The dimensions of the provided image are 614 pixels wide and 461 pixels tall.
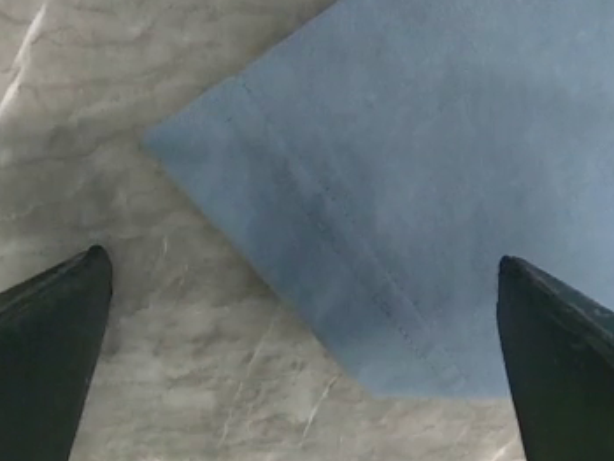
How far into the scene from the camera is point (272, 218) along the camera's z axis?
6.29 inches

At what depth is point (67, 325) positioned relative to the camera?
12.8 centimetres

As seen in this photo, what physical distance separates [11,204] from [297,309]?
0.071m

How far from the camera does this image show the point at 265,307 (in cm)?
17.2

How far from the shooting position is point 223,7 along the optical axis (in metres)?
0.133

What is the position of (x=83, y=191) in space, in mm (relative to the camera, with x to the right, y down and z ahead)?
(-47, -8, 145)

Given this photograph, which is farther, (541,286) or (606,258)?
(606,258)

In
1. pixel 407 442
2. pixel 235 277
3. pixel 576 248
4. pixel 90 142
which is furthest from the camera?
pixel 407 442

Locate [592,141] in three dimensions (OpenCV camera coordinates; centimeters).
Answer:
(7.3, -2.3, 17.2)

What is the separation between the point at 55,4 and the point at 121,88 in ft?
0.065

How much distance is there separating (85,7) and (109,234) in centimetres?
4.9

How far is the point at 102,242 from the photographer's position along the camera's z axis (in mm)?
152

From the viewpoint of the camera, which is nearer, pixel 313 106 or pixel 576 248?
pixel 313 106

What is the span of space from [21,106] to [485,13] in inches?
3.88

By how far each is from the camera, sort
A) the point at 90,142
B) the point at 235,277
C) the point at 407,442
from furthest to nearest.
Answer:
1. the point at 407,442
2. the point at 235,277
3. the point at 90,142

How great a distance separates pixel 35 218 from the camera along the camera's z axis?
14.6 cm

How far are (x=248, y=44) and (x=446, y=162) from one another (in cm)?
5.6

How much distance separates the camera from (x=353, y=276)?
17.4 cm

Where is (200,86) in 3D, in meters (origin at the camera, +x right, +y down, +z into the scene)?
(-0.022, -0.030, 0.140)

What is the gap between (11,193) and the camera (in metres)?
0.142

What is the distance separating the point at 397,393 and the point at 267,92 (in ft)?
0.324

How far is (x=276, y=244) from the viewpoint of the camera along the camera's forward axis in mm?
164

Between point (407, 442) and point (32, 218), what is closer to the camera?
point (32, 218)
